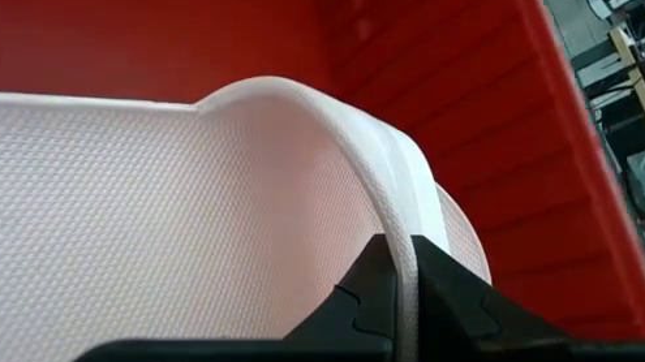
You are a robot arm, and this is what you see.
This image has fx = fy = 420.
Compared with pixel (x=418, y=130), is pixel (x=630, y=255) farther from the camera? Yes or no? no
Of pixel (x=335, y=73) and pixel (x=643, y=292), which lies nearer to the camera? pixel (x=643, y=292)
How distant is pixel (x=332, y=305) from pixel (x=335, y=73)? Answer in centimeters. 36.7
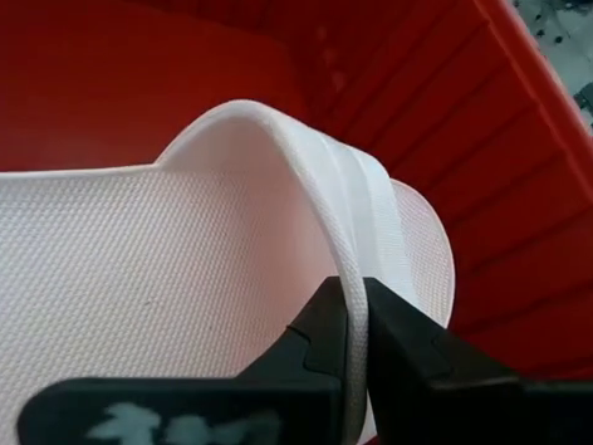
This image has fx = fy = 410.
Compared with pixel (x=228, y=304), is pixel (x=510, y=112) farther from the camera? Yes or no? yes
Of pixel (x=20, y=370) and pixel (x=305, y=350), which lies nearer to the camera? pixel (x=305, y=350)
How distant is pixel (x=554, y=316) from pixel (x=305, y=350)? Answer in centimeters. 19.1
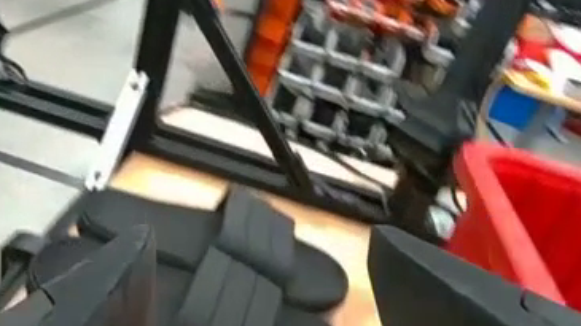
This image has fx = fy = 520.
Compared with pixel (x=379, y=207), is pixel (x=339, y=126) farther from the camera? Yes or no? yes
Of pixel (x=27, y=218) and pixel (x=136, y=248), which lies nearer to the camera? pixel (x=136, y=248)
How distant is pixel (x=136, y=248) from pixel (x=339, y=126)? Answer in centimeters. 214.6
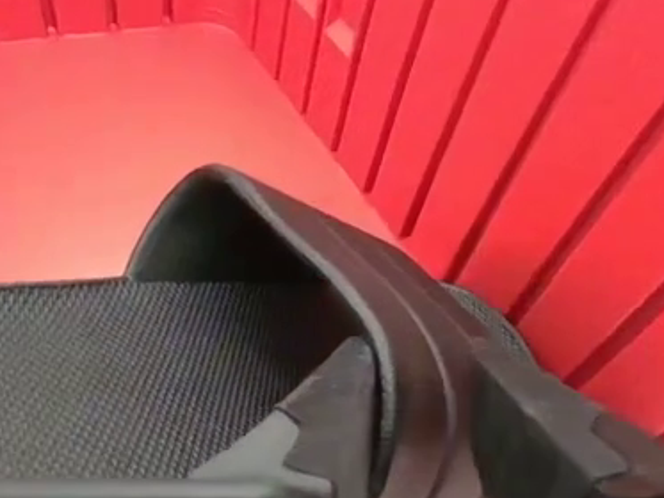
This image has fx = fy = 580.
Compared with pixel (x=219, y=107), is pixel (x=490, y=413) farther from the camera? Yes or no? no
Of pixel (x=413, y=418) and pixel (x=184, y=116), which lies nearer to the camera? pixel (x=413, y=418)
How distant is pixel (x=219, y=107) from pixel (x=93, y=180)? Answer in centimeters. 8.0
